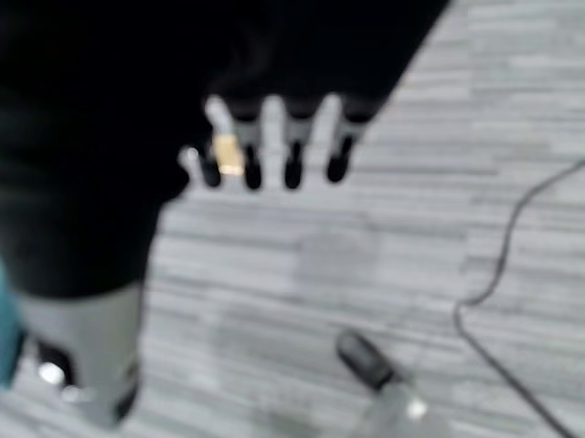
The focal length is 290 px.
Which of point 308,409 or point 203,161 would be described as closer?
point 203,161

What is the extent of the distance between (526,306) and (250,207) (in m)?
0.571

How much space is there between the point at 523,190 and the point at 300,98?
64.4 centimetres

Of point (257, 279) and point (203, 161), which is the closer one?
point (203, 161)

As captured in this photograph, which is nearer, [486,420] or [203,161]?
[203,161]

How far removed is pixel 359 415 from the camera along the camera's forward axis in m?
0.527

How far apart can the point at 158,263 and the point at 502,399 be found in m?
0.746

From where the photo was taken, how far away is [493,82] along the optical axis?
625mm

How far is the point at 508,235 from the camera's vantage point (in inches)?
21.32

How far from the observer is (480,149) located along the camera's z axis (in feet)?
1.954

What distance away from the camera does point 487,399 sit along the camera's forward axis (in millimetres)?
485

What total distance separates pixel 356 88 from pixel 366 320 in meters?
0.536

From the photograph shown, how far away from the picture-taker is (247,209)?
70.2cm

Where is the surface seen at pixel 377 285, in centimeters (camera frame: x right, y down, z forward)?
(19.7, 10.5, 57.8)

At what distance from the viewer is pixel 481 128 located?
23.86 inches

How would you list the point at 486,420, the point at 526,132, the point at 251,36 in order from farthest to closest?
the point at 526,132 → the point at 486,420 → the point at 251,36

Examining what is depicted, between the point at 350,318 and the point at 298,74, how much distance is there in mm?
547

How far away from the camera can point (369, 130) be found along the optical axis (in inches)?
26.38

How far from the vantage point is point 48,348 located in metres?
0.158

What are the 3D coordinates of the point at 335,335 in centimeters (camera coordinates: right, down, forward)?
(11.2, 20.4, 57.5)

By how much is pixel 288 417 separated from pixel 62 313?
535 millimetres

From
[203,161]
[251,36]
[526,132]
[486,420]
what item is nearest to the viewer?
[251,36]

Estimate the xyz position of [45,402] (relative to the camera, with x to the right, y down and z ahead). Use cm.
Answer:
(-60.5, 44.2, 74.3)
